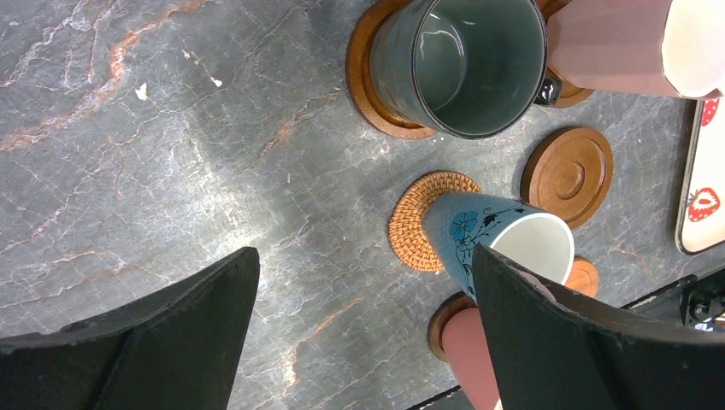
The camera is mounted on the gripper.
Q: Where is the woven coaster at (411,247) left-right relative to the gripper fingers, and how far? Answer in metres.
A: right: 0.043 meters
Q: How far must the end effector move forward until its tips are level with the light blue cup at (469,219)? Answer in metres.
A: approximately 0.077 meters
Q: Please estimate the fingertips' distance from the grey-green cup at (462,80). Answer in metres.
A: approximately 0.201 meters
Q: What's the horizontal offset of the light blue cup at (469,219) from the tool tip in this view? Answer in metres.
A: right: 0.074 meters
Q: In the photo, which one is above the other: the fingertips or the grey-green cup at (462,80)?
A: the grey-green cup at (462,80)
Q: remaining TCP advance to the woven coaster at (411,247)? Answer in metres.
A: approximately 0.107 meters
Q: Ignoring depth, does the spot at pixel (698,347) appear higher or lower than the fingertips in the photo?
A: lower
